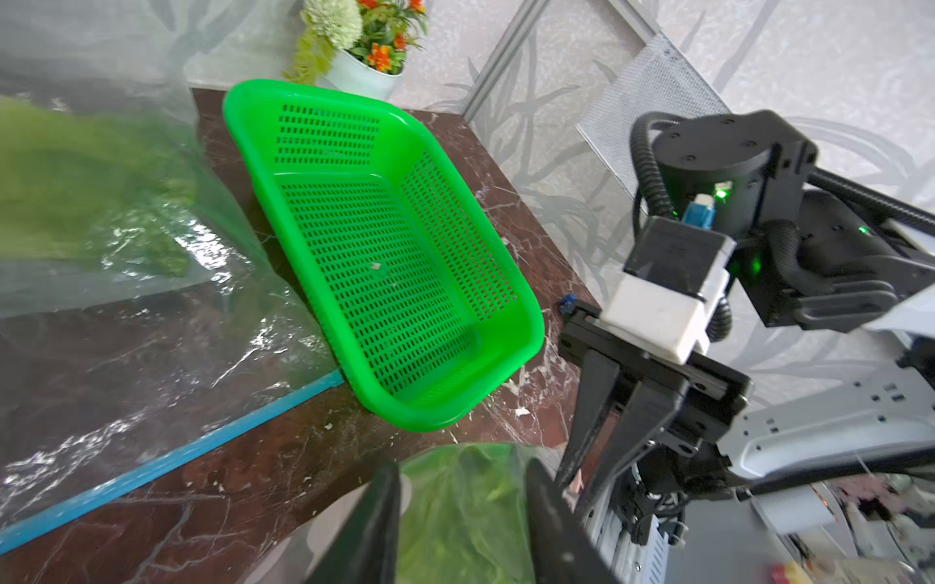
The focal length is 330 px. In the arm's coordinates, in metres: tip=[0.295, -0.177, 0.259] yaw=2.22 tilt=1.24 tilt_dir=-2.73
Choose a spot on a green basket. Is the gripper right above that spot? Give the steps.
Green basket: pixel (414, 284)
Spot straight below the gripper: (281, 543)
Error right in the image ≈ 0.076 m
Error up in the image ≈ 0.274 m
Image right, in the arm's axes = (cos(yaw), sin(yaw)) = (cos(2.22), sin(2.22)) = (-0.605, 0.797)
Image up, in the arm's axes = (-sin(yaw), cos(yaw)) = (-0.797, -0.605)
Move = error right * image right + error up * image up = 0.076 * (-0.605, 0.797) + 0.274 * (-0.797, -0.605) = (-0.264, -0.105) m
Target = tip + move = (0.295, -0.177) + (-0.264, -0.105) = (0.031, -0.282) m
Length of the move = sqrt((-0.264)^2 + (-0.105)^2) = 0.284 m
Lined up (within 0.02 m)? 0.284 >= 0.02, so no
